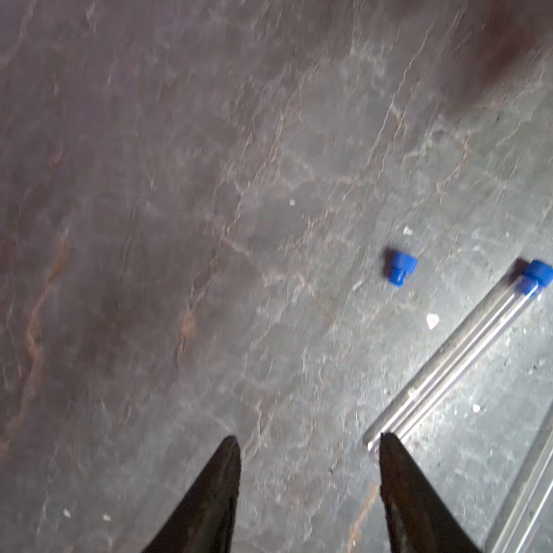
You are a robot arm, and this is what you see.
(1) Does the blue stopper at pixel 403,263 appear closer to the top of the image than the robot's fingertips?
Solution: Yes.
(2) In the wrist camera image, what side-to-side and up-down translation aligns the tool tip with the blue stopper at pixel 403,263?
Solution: Adjust 61 mm right and 2 mm up.
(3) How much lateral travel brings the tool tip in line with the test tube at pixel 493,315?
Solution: For the test tube at pixel 493,315: 123 mm right.
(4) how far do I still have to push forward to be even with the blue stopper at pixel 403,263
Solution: About 124 mm.
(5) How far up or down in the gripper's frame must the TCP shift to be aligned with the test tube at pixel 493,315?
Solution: The up/down move of the end effector in its own frame that lines it up with the test tube at pixel 493,315 is 30 mm down.
